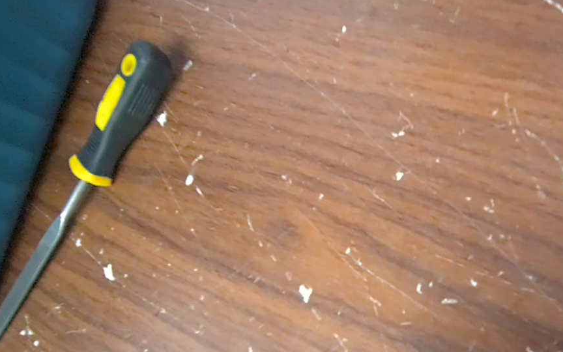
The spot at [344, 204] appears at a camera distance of 16.4 centimeters.
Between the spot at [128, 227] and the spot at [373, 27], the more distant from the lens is the spot at [128, 227].
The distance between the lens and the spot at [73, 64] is 25.9 centimeters.
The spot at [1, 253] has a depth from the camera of 24.7 centimeters.
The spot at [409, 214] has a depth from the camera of 14.9 centimeters.
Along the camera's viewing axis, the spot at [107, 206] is 23.2 centimeters out.
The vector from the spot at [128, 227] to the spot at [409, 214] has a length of 13.3 centimeters.
